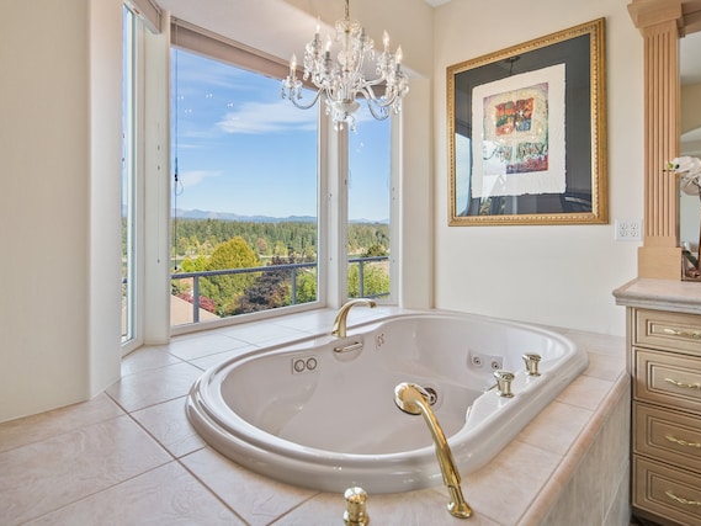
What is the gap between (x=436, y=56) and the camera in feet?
9.11

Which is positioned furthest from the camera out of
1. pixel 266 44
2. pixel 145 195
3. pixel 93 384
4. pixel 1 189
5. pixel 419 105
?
pixel 419 105

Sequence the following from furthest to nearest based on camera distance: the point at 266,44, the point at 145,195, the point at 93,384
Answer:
the point at 266,44
the point at 145,195
the point at 93,384

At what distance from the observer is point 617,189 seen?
2103 millimetres

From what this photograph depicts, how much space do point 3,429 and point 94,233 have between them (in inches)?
24.7

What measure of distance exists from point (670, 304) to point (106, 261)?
206 cm

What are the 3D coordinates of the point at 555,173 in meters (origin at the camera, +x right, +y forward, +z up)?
(1.16, 2.29, 0.51)

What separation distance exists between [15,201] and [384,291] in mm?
2399

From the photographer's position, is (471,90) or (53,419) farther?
(471,90)

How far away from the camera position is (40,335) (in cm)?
117

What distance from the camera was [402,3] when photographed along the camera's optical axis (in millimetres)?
2548

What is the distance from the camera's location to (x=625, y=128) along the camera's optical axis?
2.08 m

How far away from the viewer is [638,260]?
199 centimetres

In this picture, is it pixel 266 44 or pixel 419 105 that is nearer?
pixel 266 44

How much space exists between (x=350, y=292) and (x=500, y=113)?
1.59m

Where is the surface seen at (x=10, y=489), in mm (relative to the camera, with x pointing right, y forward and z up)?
(-733, 809, -489)

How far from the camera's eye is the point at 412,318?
2425 millimetres

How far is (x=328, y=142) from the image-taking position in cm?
290

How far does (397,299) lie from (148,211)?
6.08 feet

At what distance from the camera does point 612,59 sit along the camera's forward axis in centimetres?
211

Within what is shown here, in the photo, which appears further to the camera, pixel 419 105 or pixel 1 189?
pixel 419 105

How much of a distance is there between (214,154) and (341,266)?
1.19m

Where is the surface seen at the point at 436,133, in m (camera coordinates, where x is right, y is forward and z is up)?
(0.61, 2.81, 0.92)
